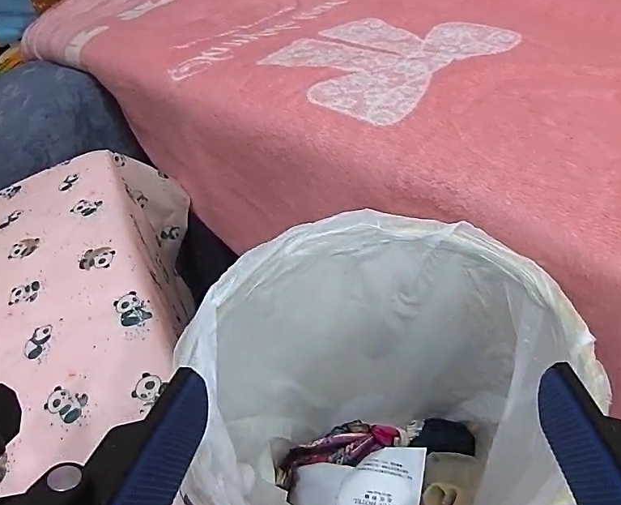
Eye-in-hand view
- What's the range from the camera to the pink blanket at pixel (533, 154), in cm? A rough figure will do. Spell it out.
- Thirty-six centimetres.
- How far are the round bin at pixel (241, 300) and the spot at (313, 109) from each other, in cm? A rough figure will do. Spell it out.
- Twenty-one centimetres.
- The round bin at pixel (241, 300) nearer to the lens than the spot at (108, 29)? (yes/no)
- Yes.
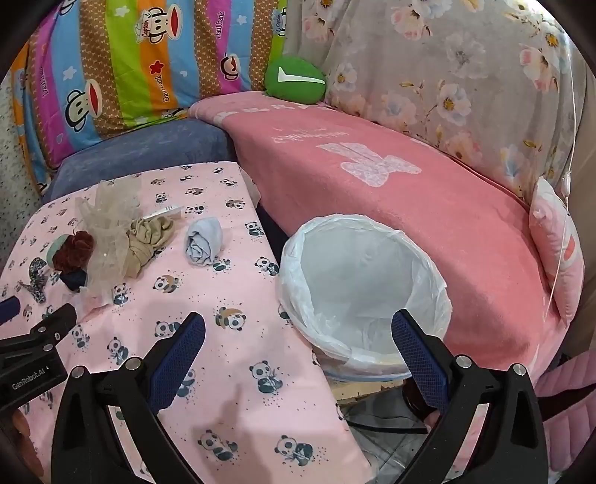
- What's the range from the camera to the white bag at pixel (363, 293), in cm? A rough figure will do. Spell it out.
- Forty-seven centimetres.
- How far are the spot at (293, 93) and the pink-blanketed sofa at pixel (391, 193) from each other, in cm? A rough figure will do. Spell it out.
- Ninety-nine centimetres.
- The panda-print table at pixel (223, 372) nearer to the lens than the spot at (344, 396)? (yes/no)
- Yes.
